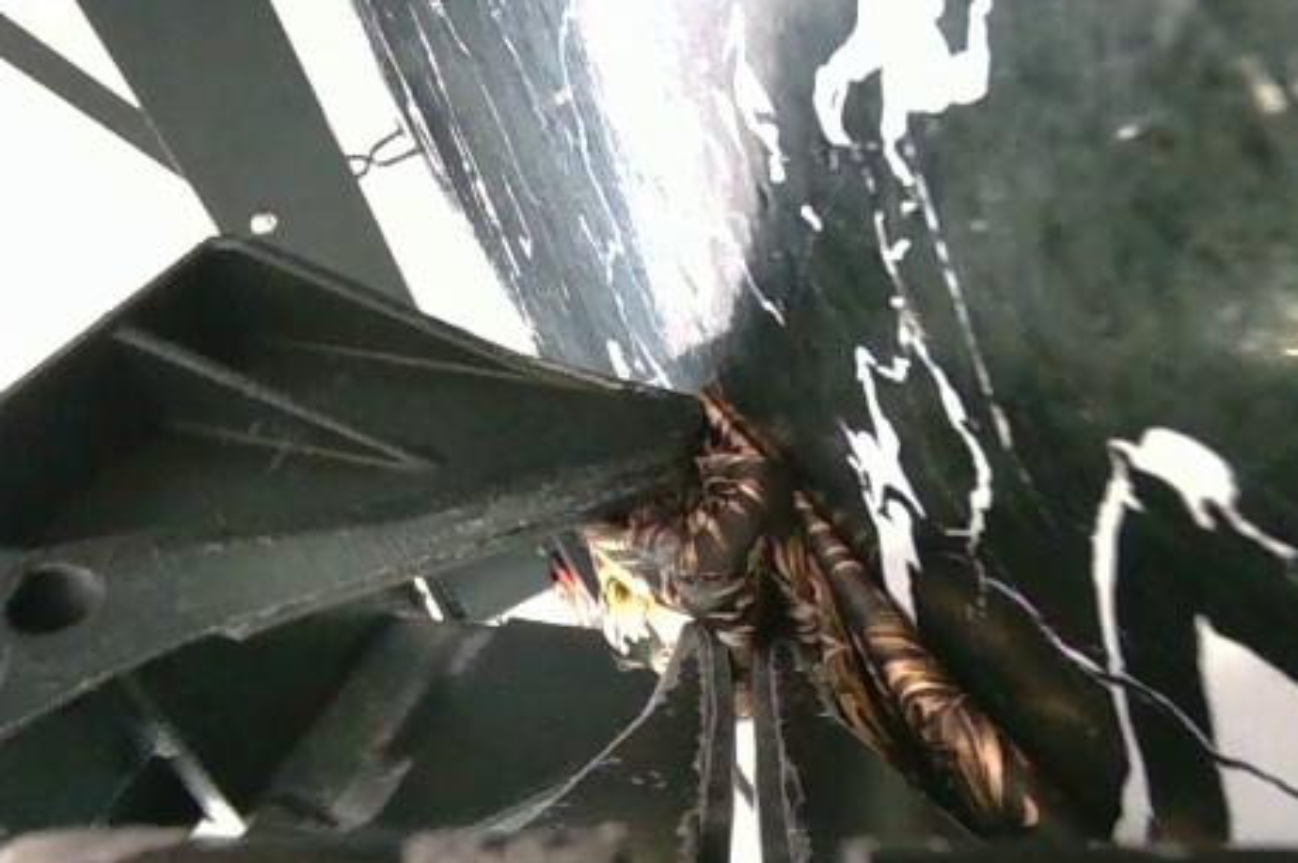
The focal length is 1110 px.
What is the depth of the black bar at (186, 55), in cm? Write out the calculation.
Real size ≈ 4.9 cm
Endpoints: (132, 90), (269, 5)
Size in the image = √((269 - 132)² + (90 - 5)²) = 161 px
Depth = focal length × real size / size in the image = 1110 × 4.9 / 161 = 33.8 cm
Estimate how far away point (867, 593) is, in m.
0.124
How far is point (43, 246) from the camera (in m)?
0.357
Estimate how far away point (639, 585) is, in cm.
15.0
